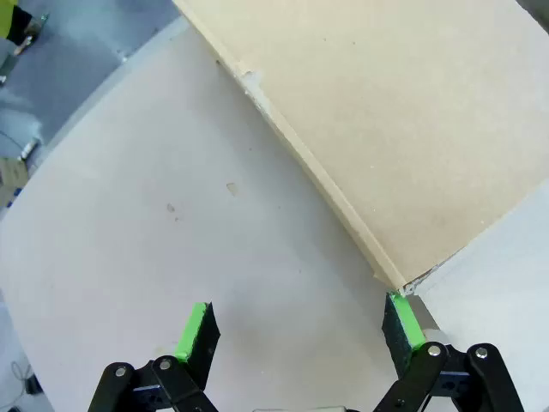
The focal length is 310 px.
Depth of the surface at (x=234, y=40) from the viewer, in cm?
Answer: 15.7 centimetres
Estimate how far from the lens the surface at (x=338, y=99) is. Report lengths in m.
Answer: 0.142 metres
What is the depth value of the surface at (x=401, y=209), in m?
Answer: 0.132 metres
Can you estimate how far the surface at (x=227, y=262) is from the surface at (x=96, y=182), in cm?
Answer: 17.2 centimetres
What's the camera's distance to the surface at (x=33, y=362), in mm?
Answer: 289 millimetres
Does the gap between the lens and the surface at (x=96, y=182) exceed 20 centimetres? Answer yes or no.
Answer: yes
